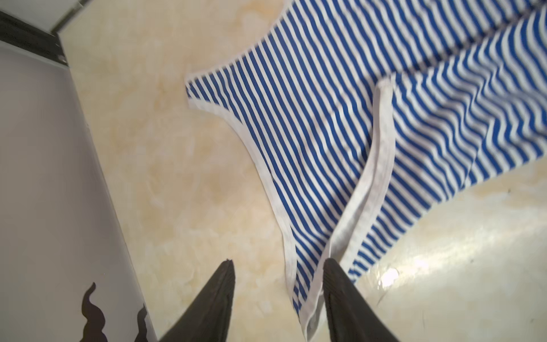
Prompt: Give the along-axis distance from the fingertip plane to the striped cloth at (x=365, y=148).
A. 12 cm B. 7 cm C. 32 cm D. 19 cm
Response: A. 12 cm

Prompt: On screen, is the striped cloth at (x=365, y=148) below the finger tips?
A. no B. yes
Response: A. no

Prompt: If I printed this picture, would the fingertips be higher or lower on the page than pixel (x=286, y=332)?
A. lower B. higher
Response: B. higher

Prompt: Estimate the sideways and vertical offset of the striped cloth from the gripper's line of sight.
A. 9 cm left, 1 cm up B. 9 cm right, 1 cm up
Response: B. 9 cm right, 1 cm up

